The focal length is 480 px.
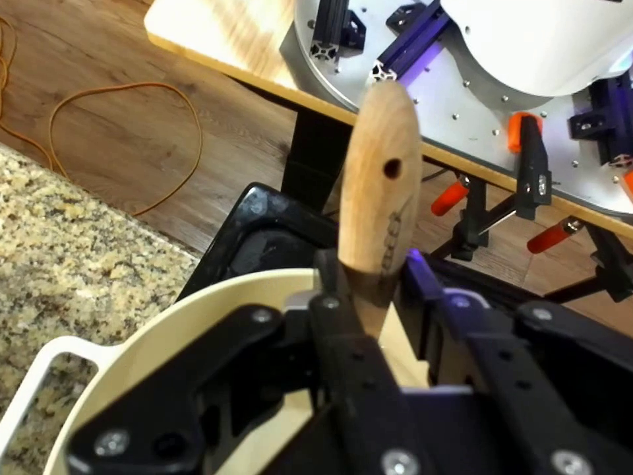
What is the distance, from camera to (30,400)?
0.226 meters

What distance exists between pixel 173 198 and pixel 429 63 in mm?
1001

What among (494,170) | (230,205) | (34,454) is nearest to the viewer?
(34,454)

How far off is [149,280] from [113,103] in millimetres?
1164

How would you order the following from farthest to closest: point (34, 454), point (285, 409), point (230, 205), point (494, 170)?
point (230, 205) → point (494, 170) → point (34, 454) → point (285, 409)

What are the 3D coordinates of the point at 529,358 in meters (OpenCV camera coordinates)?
(0.043, 0.024, 0.100)

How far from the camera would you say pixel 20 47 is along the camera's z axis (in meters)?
1.398

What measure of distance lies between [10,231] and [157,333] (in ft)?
0.843

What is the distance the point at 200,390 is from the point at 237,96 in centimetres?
146.6

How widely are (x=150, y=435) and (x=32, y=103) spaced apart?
1559 millimetres

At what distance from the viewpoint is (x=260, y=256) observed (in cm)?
38.3

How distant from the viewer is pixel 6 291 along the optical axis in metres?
0.392

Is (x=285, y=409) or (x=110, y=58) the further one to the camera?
(x=110, y=58)

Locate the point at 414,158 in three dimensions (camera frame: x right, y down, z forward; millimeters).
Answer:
(28, -23, 142)

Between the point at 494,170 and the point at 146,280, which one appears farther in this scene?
the point at 494,170

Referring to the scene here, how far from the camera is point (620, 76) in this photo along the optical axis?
0.478 metres

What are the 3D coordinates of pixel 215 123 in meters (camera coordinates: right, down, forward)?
(-0.302, -0.343, 1.430)

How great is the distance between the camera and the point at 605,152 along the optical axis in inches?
18.50

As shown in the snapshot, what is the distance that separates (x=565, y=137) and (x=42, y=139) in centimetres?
133.4

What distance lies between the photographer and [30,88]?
4.475 feet

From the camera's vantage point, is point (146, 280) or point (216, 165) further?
point (216, 165)

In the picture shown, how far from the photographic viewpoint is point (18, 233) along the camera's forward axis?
40.8 cm

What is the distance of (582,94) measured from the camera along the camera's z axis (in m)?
0.495
